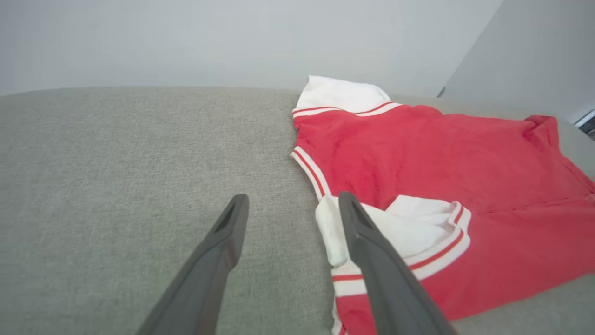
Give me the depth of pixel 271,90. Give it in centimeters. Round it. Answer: roughly 32 cm
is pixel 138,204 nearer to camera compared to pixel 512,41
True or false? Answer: true
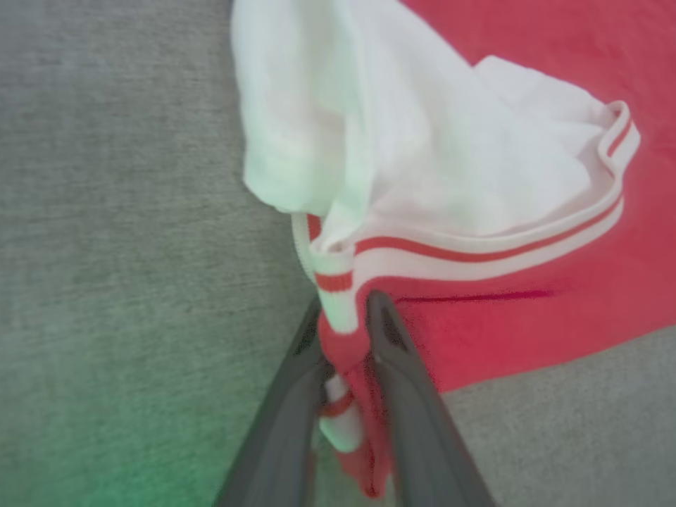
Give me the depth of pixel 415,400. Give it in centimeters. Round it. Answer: roughly 6 cm
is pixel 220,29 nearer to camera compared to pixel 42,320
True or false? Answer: false
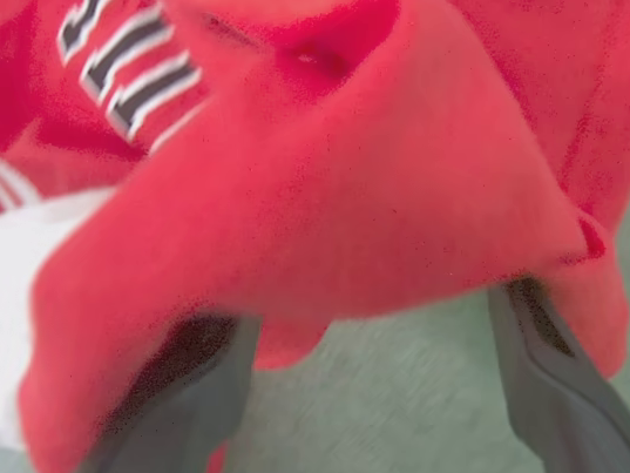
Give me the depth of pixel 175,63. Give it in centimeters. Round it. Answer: roughly 15 cm
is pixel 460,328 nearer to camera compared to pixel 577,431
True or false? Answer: false
